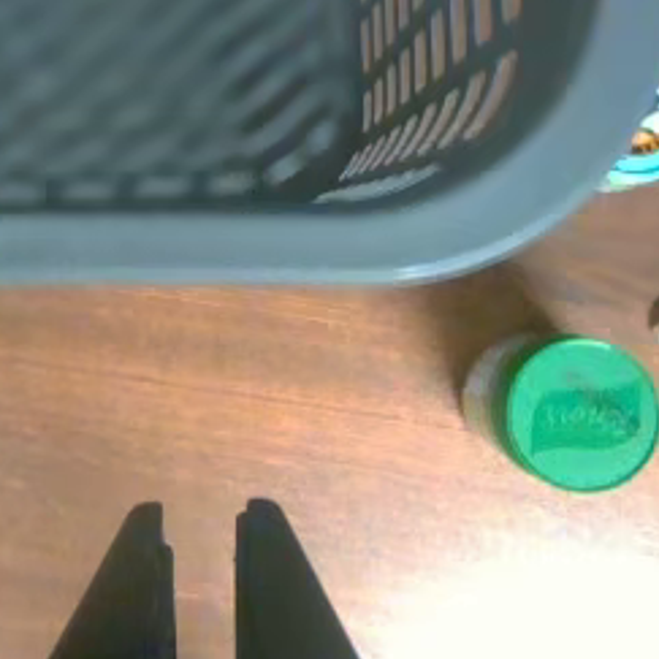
Operator: Is the width of the green-lidded jar larger than 3.4 cm? (yes/no)
Robot: Yes.
Operator: Toward which side of the image, left or right, must the green-lidded jar move to be horizontally centred?
Robot: Left.
